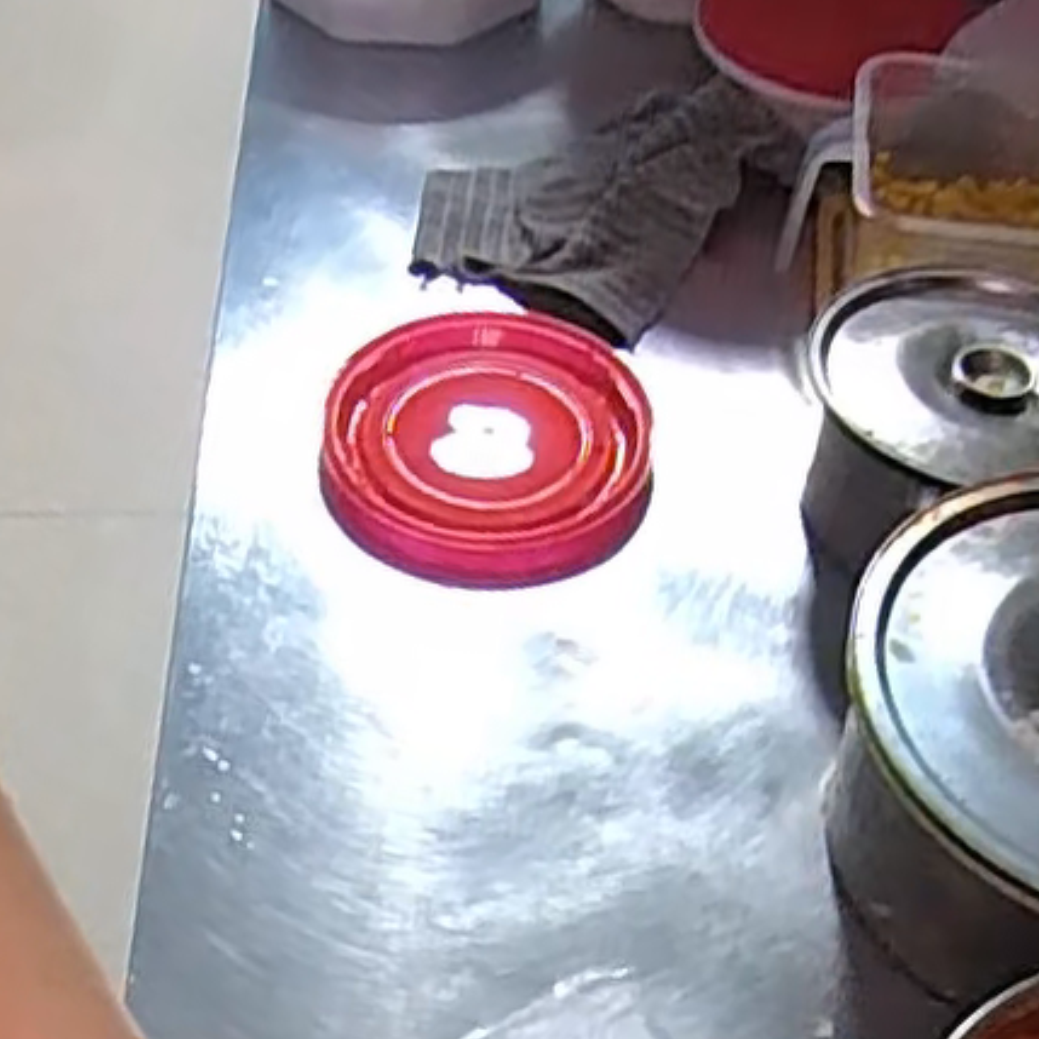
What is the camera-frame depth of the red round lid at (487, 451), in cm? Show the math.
Edge pixels: (318, 449), (651, 449)
Actual span parallel to the image plane ≈ 16.1 cm
Span in pixels = 651 - 318 = 333 px
Focal length ≈ 1490 px
Depth = focal length * actual span / span in pixels = 1490 * 16.1 / 333 = 72.0 cm
